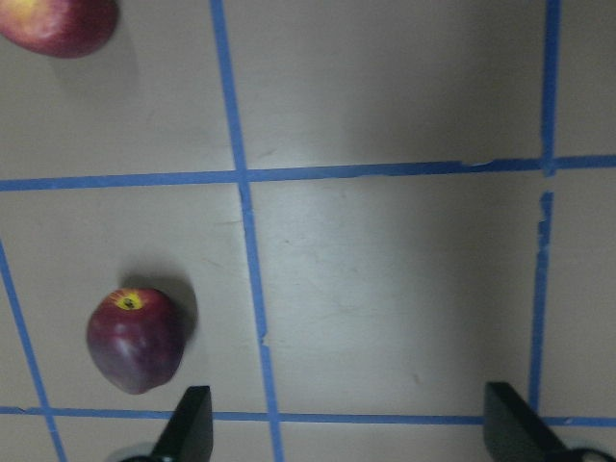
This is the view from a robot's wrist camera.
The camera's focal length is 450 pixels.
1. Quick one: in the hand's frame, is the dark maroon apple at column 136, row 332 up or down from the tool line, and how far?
3.9cm down.
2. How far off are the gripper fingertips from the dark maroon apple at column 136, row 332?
23.4cm.
